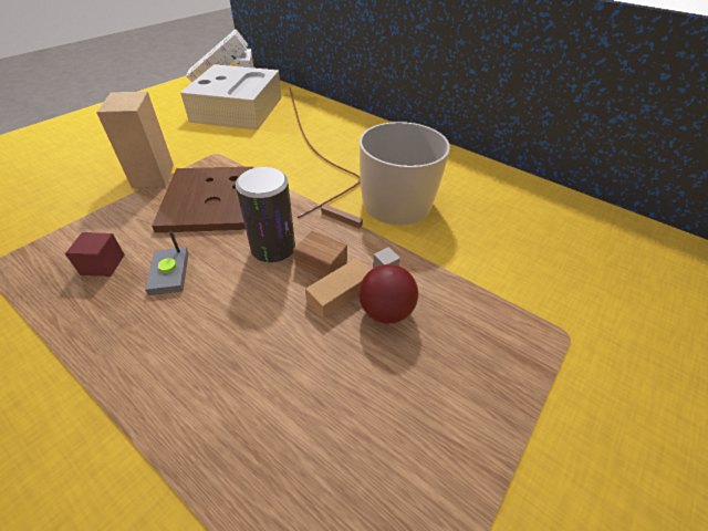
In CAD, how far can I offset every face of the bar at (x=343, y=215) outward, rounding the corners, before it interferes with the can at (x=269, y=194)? 76 millimeters
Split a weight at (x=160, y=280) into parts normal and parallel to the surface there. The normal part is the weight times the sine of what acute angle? 90 degrees
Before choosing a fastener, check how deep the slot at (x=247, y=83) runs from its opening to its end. 11 millimeters
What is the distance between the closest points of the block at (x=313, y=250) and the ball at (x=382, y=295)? 53 millimeters
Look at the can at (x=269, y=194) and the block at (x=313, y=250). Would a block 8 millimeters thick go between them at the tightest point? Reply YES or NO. YES
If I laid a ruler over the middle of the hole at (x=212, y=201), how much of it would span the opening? 26 millimeters
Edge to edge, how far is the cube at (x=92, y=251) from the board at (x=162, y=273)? 47 millimeters
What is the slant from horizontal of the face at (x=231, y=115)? 90 degrees
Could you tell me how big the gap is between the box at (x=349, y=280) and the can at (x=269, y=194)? 79 millimeters
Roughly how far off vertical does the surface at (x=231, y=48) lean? 1 degree
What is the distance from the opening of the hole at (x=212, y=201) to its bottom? 5 millimeters
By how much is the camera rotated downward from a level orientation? 46 degrees
